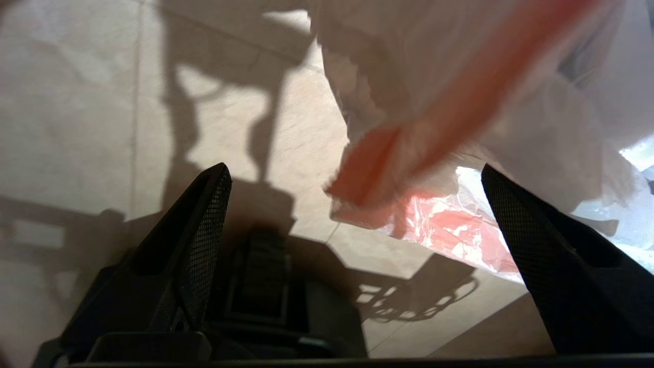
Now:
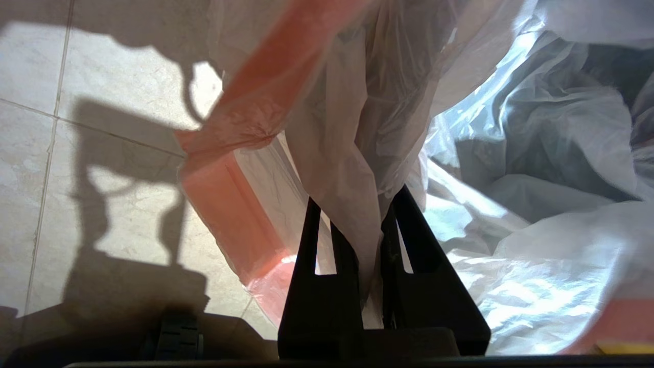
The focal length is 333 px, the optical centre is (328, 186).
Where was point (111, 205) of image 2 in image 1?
[199, 112]
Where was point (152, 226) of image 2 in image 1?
[241, 137]
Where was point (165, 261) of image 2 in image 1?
[254, 178]
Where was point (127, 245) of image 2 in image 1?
[217, 157]
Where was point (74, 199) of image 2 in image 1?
[165, 103]
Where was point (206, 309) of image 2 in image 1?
[292, 232]
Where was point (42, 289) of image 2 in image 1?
[143, 196]
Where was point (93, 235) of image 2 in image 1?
[184, 145]
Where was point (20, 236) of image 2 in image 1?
[120, 141]
